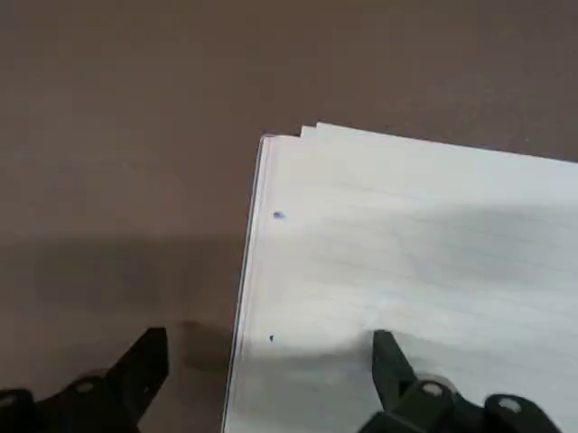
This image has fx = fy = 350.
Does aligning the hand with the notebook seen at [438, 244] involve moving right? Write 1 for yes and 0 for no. 1
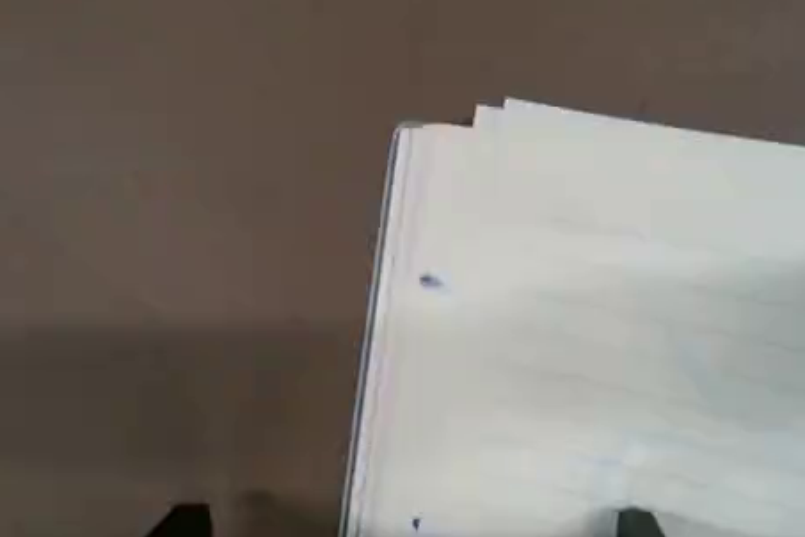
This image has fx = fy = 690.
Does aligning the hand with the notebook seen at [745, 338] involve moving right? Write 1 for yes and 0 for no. 1
